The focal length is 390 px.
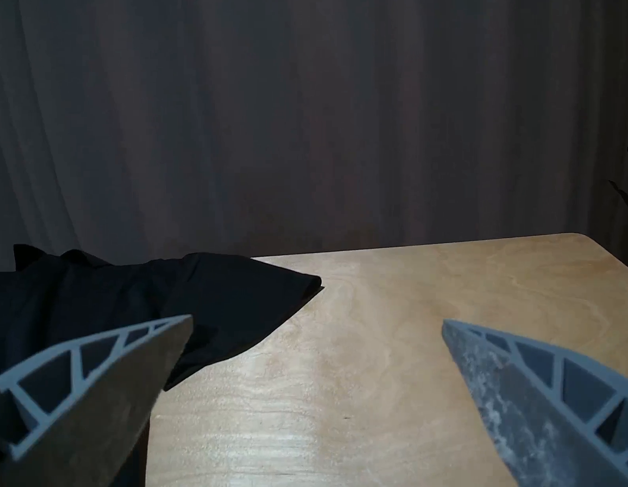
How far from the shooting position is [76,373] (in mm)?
74

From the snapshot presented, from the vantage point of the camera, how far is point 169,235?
43.96 inches

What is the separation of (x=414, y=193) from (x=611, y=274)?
2.256ft

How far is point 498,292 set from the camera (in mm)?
342

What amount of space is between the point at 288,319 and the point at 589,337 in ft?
0.80

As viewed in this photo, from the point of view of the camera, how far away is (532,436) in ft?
0.24

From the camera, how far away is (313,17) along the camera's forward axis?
0.86 meters

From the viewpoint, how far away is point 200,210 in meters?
1.09

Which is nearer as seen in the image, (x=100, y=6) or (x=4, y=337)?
(x=4, y=337)

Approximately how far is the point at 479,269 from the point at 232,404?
0.868 ft

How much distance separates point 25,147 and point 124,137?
0.29m

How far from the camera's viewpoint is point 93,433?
7.1 centimetres

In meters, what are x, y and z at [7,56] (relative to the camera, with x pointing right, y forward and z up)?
(-0.816, 0.862, 0.485)

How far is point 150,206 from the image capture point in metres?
1.08

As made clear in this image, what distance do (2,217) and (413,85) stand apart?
4.097ft

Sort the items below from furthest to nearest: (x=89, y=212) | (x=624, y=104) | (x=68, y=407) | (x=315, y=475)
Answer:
(x=89, y=212) → (x=624, y=104) → (x=315, y=475) → (x=68, y=407)

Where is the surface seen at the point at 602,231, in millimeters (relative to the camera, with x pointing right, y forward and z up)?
(807, 991, 26)

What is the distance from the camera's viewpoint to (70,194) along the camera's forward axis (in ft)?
3.39

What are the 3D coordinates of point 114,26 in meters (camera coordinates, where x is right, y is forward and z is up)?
(-0.505, 0.873, 0.543)

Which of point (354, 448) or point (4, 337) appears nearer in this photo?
point (354, 448)

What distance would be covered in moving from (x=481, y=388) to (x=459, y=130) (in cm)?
93.7

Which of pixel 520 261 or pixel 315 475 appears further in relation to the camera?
pixel 520 261

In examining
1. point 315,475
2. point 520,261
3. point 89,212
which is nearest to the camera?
point 315,475
